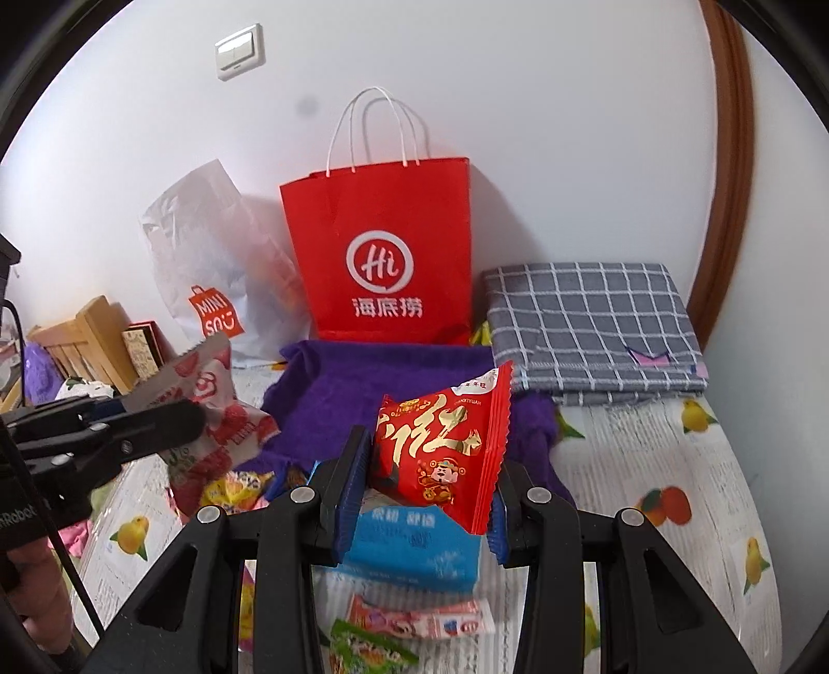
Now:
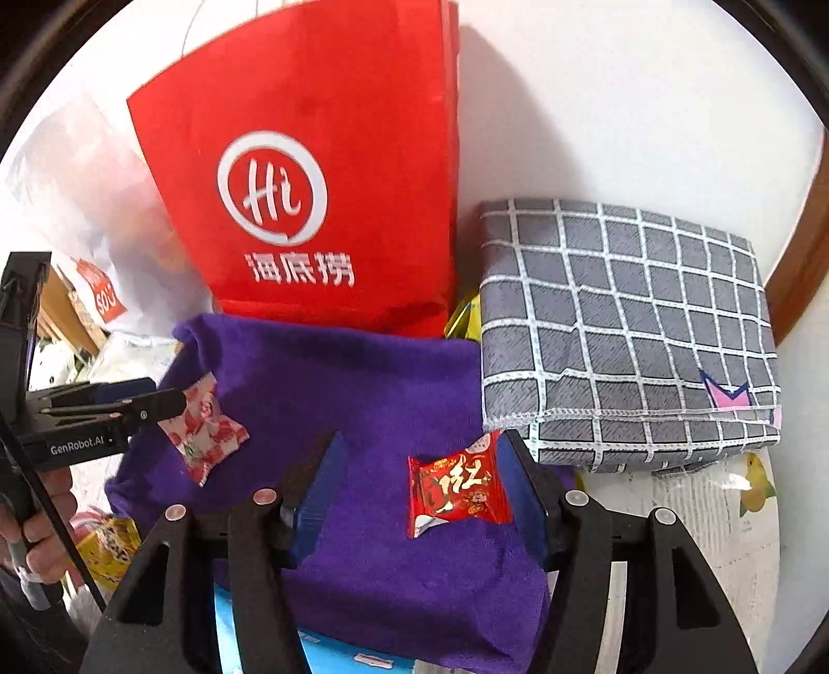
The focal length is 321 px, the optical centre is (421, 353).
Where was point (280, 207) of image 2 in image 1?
[385, 271]
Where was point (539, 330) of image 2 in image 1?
[521, 331]
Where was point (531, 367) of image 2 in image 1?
[518, 347]
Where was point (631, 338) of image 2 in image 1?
[575, 334]
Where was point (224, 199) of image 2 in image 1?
[348, 265]
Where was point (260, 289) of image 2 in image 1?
[359, 321]
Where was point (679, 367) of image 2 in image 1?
[608, 345]
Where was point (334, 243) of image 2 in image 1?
[413, 292]
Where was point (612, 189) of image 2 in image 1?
[559, 252]
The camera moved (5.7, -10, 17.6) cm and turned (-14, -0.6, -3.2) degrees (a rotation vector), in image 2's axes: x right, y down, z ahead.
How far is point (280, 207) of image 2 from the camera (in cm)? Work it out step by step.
In image 1: (385, 271)
Lens distortion: too large to triangulate
Estimated depth ~ 17.6 cm
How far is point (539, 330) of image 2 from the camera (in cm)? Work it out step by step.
In image 1: (521, 331)
Lens distortion: small
With the camera's turn undone = (521, 331) rotated by (14, 0.6, 3.2) degrees = (533, 255)
Shift in y = 255 - 330 = -75 px
Pixels from centre = 255 - 353 = -98 px
Depth = (focal length * move down - pixels from centre * move ahead) / shift = (321 * (-10) - (-98) * 17.6) / (-75) = (-3210 - (-1724.8)) / (-75) = -1485.2 / (-75) = 19.8 cm
